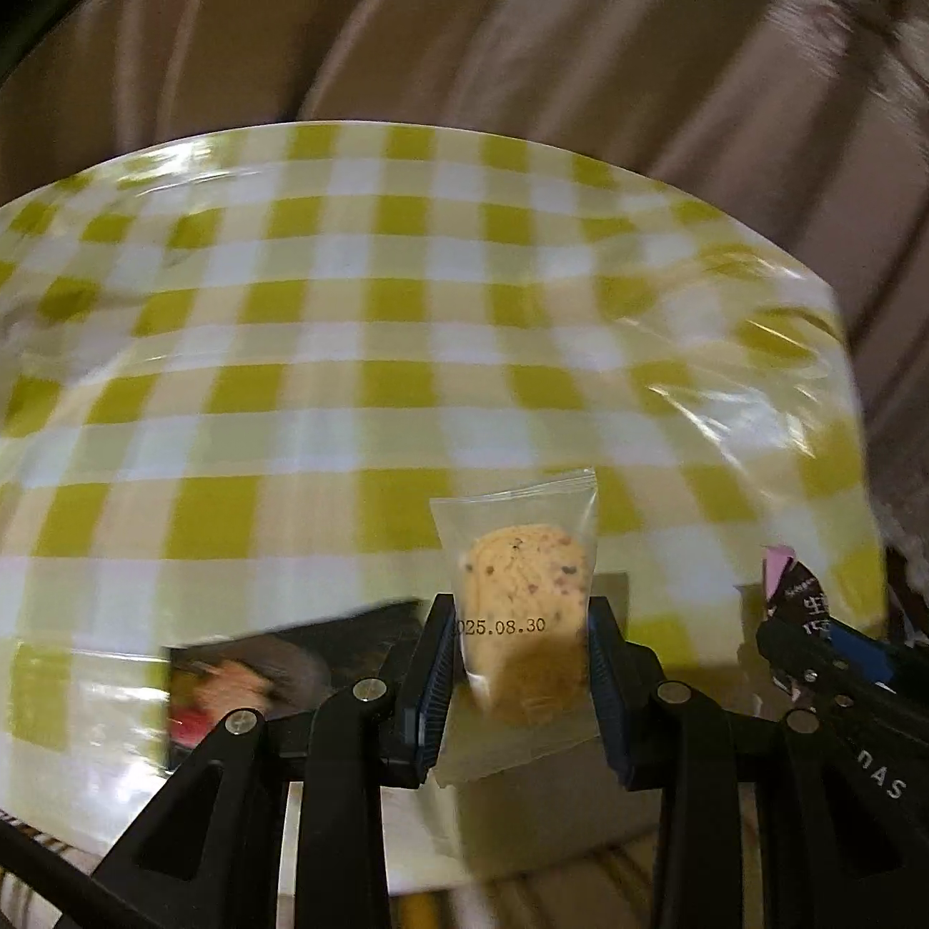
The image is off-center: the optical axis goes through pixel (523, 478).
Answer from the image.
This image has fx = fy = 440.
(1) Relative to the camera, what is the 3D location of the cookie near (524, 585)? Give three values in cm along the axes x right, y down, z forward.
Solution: [0.1, 2.4, 11.2]
